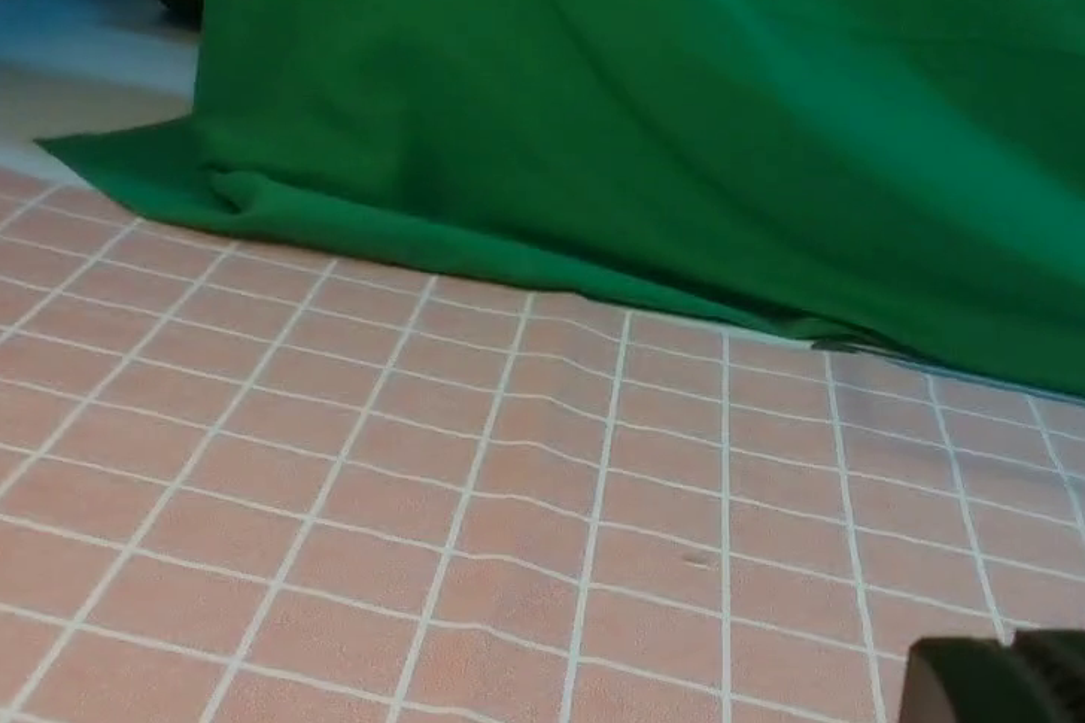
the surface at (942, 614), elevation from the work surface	0 centimetres
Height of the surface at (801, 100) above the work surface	11 centimetres
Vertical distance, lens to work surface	27 centimetres
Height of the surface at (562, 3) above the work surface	13 centimetres
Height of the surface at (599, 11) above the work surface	13 centimetres
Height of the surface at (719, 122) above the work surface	9 centimetres
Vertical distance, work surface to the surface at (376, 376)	0 centimetres
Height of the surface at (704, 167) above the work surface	7 centimetres
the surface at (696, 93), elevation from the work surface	11 centimetres
